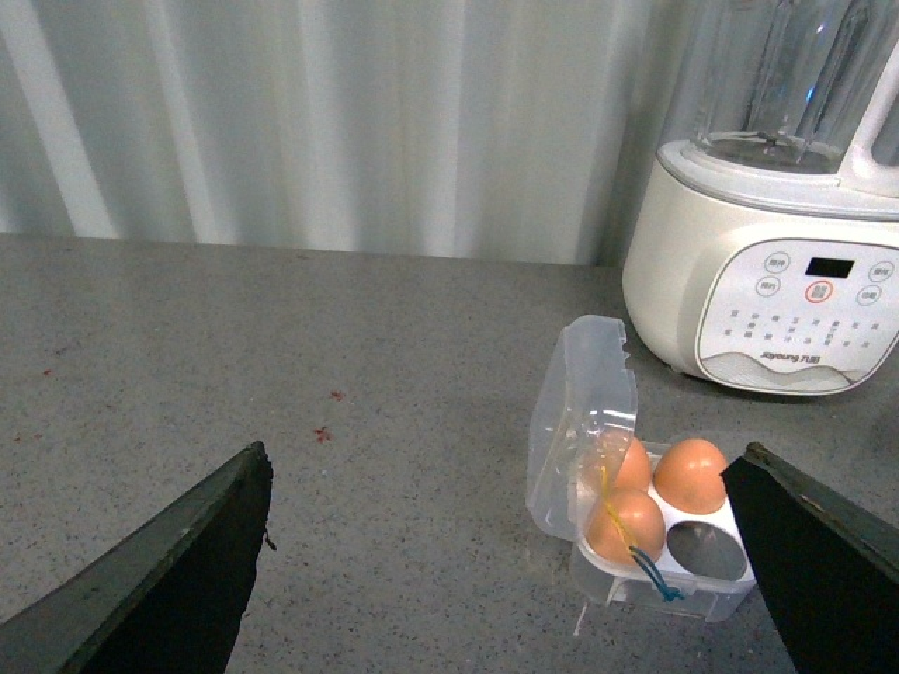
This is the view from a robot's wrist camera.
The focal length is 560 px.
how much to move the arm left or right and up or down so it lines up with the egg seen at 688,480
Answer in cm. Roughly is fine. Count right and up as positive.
(13, -16)
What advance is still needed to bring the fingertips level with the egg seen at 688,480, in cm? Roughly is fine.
16
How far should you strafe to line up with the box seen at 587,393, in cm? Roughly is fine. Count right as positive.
5
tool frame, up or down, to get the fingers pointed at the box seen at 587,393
down
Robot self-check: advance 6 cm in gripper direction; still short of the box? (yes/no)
Yes.
